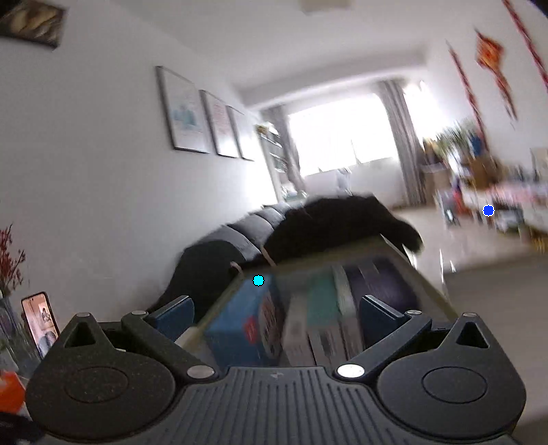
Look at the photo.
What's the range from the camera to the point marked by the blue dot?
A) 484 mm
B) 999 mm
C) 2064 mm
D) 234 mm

C

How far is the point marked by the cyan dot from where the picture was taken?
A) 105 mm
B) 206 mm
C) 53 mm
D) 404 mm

D

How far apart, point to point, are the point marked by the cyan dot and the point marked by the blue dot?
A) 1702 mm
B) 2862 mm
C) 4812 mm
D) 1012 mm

B

